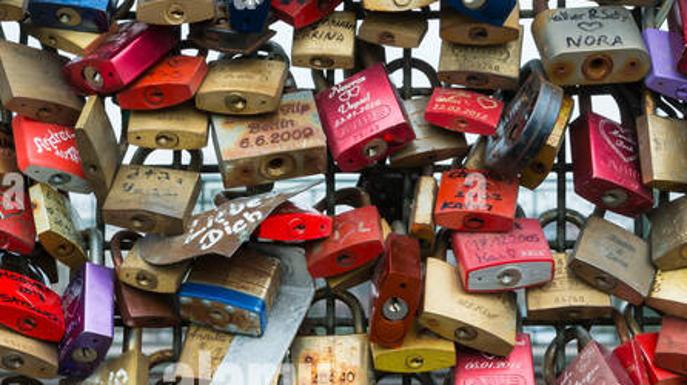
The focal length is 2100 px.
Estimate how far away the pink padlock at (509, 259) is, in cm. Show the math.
Edge pixels: (458, 267), (549, 248)
True size ≈ 13.0 cm
Size in the image = sqrt((549 - 458)^2 + (267 - 248)^2) = 93 px
Depth = focal length * true size / size in the image = 2100 * 13.0 / 93 = 293.5 cm
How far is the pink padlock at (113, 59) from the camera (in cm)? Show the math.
Edge pixels: (82, 93), (168, 26)
True size ≈ 15.0 cm
Size in the image = sqrt((168 - 82)^2 + (93 - 26)^2) = 109 px
Depth = focal length * true size / size in the image = 2100 * 15.0 / 109 = 289.0 cm
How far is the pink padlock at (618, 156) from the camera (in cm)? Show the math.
Edge pixels: (586, 97), (620, 213)
True size ≈ 16.8 cm
Size in the image = sqrt((620 - 586)^2 + (213 - 97)^2) = 121 px
Depth = focal length * true size / size in the image = 2100 * 16.8 / 121 = 291.6 cm
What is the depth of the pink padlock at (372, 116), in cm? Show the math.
Edge pixels: (342, 81), (381, 161)
True size ≈ 12.3 cm
Size in the image = sqrt((381 - 342)^2 + (161 - 81)^2) = 89 px
Depth = focal length * true size / size in the image = 2100 * 12.3 / 89 = 290.2 cm
